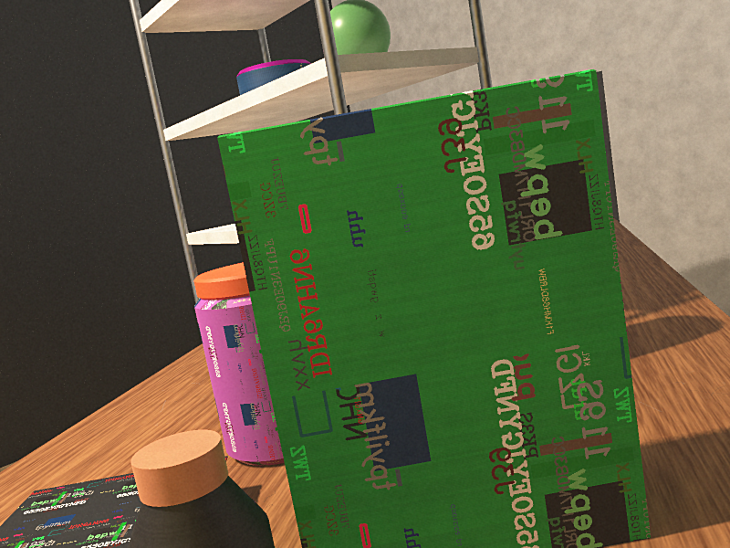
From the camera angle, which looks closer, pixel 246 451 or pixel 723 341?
pixel 246 451

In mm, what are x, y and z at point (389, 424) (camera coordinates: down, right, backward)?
(67, 11, -300)

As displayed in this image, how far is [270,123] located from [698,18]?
2.250 m

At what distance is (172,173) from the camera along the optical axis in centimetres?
85.7

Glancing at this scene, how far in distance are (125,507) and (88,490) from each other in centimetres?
4.9

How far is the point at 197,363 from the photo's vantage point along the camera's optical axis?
0.798 metres

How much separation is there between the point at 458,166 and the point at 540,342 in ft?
0.282

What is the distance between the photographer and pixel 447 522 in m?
0.308

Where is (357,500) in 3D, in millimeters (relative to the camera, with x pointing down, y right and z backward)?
(104, -4, -305)

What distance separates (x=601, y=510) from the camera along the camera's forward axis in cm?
31.0

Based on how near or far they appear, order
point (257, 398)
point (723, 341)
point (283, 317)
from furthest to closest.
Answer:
point (723, 341) > point (257, 398) > point (283, 317)

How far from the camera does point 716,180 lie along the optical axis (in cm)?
257.6

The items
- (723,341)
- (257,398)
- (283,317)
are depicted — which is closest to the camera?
(283,317)

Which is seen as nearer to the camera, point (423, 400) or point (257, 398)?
point (423, 400)

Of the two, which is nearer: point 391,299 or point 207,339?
point 391,299

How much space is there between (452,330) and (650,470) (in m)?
0.168

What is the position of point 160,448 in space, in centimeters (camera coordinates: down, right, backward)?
(6.0, -7.0, -22.9)

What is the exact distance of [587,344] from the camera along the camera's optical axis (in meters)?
0.297

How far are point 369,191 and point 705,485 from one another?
23.8 centimetres

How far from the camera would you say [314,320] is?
0.291 metres

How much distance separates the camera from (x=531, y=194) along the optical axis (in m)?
0.286

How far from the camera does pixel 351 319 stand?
0.958 ft

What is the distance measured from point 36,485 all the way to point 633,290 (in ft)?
2.086
